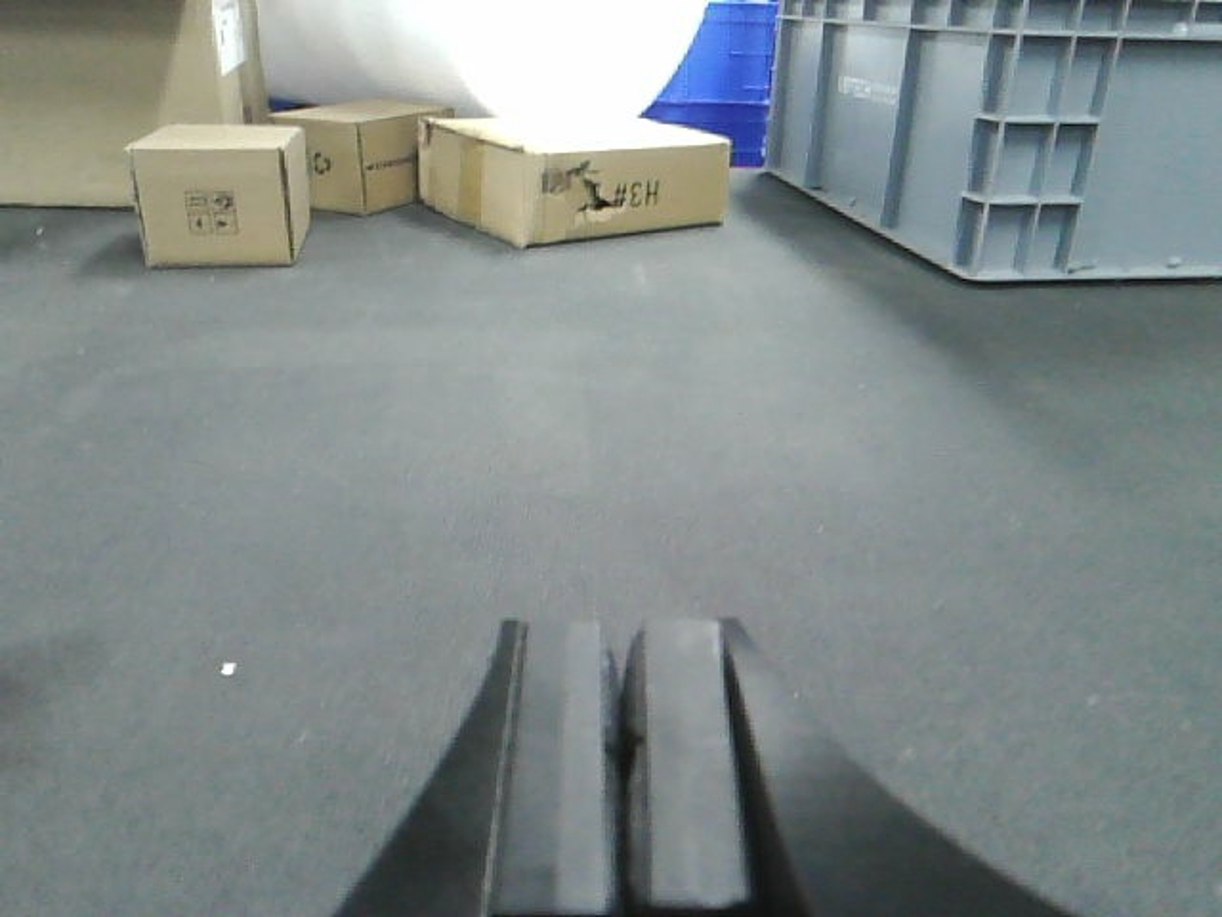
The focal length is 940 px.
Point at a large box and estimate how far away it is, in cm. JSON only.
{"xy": [537, 186], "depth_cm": 89.9}
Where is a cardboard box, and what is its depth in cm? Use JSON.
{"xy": [222, 190], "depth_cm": 79.1}
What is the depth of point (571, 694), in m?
0.10
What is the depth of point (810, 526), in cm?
45.5
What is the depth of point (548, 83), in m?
1.18
